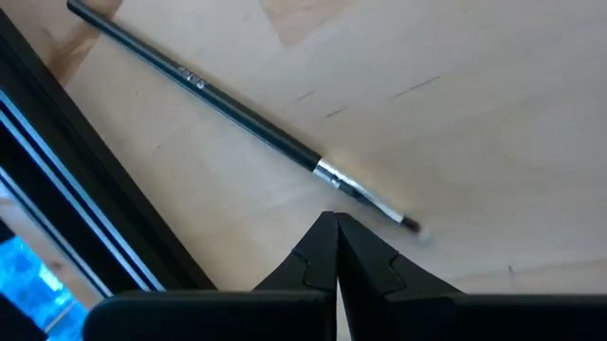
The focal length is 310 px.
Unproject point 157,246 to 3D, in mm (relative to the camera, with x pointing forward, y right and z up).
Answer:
(142, -69, -34)

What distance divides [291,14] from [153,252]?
12.0 centimetres

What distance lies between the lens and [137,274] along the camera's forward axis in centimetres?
14.2

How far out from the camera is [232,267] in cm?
14.0

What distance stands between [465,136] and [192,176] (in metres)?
0.10

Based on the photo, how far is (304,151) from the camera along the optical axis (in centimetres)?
9.1

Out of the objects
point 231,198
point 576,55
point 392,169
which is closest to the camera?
point 576,55

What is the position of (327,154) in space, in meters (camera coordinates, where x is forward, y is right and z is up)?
(0.090, 0.007, 0.005)

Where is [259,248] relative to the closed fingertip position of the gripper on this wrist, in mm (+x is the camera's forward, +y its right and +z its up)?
(17, -29, -12)

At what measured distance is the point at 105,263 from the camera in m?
0.15

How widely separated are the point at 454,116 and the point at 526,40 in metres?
0.02

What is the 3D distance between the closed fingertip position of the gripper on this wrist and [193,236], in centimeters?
7.0

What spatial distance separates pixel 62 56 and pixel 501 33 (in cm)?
15.1

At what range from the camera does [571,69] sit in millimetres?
61

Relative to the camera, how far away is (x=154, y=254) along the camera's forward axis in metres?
0.14

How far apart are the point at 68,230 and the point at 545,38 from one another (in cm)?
19.6

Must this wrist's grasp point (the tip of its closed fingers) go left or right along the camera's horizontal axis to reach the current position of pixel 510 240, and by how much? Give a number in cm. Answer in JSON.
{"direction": "right", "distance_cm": 4.6}

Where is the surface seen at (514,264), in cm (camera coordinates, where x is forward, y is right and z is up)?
(8.6, 5.9, -2.6)

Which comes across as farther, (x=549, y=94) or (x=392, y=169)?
(x=392, y=169)

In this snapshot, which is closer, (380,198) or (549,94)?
(549,94)

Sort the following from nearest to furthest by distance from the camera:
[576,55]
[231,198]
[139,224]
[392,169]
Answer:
[576,55] → [392,169] → [231,198] → [139,224]

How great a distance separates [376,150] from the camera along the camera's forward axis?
0.09 m

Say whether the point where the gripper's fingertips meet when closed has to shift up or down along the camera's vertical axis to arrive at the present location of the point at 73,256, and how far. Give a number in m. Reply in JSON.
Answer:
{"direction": "down", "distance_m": 0.023}

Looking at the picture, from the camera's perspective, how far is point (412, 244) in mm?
95

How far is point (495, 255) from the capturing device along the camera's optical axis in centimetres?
8.7

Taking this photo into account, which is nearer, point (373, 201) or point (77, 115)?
point (373, 201)
